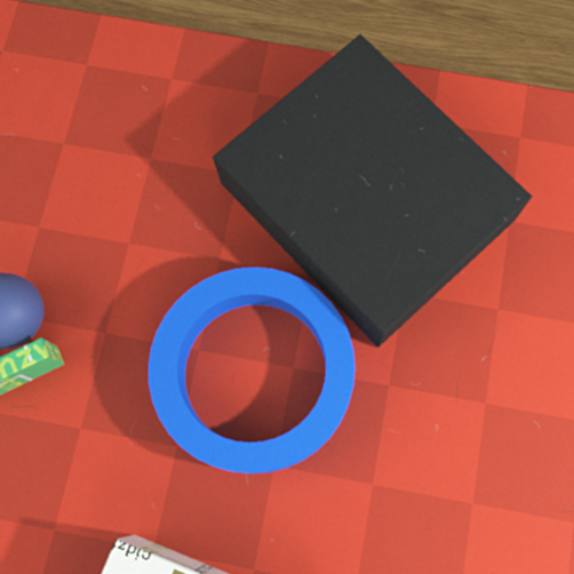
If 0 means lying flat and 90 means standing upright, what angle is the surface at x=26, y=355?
Roughly 0 degrees.
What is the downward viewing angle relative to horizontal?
Roughly 75 degrees.
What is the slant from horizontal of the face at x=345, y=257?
Roughly 0 degrees.
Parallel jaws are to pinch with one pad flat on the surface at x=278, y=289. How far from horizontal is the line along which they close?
Roughly 90 degrees.
